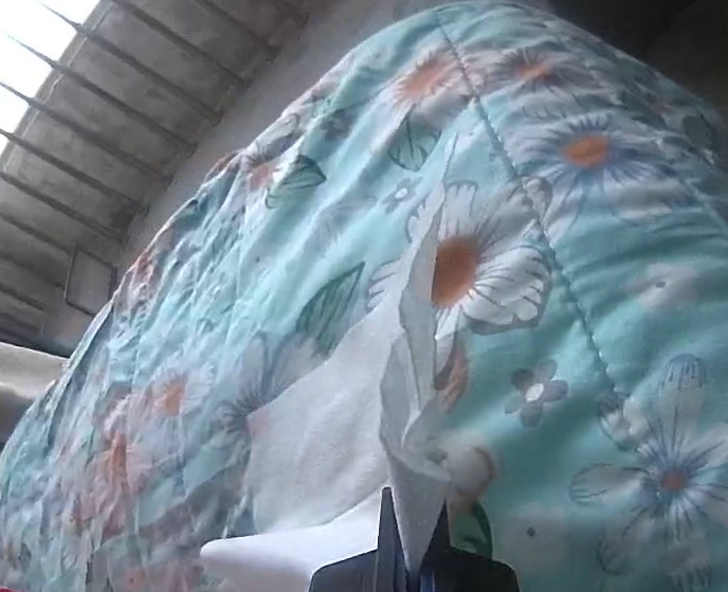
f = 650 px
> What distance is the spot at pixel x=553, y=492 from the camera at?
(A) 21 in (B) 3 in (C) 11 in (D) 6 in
D
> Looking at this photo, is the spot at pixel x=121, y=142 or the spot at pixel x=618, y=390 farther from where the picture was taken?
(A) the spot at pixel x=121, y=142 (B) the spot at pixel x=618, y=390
A
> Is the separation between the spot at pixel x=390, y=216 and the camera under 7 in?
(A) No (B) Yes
A
